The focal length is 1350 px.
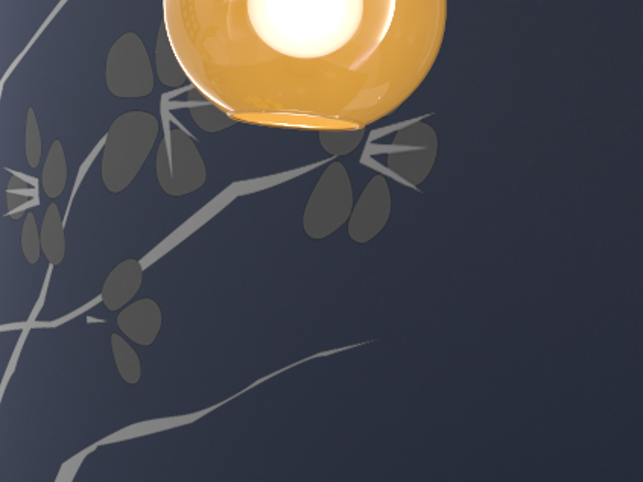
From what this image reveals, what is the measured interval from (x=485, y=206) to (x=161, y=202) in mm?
1334

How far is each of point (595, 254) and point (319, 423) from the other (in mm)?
1009

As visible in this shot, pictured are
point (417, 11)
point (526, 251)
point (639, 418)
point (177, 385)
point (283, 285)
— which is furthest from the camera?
point (177, 385)

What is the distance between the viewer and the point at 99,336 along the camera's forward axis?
456cm

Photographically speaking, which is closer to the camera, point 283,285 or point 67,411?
point 283,285

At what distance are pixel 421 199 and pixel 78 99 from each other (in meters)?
1.68

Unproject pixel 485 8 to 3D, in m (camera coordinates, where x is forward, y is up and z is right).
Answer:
(3.46, 0.60, 0.42)

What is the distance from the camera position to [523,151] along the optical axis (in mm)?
3340

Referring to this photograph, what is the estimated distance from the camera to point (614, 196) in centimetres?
314

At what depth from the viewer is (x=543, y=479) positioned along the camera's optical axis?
10.6 ft

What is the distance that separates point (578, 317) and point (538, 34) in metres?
0.71

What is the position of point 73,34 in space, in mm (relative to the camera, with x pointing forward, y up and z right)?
(4808, 741, -888)

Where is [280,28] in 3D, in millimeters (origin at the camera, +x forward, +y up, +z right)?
(1538, 244, -47)

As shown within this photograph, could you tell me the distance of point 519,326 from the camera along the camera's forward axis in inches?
130

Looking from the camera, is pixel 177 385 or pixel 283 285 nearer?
pixel 283 285

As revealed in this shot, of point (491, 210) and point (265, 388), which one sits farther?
point (265, 388)

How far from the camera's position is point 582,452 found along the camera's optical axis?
3157 mm

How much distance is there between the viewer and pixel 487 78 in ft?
11.3

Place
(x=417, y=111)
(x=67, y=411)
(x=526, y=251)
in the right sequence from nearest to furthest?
(x=526, y=251), (x=417, y=111), (x=67, y=411)

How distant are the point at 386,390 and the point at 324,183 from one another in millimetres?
628

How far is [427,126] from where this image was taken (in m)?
3.57

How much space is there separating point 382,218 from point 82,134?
1.49 metres

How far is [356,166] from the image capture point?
3.75 meters
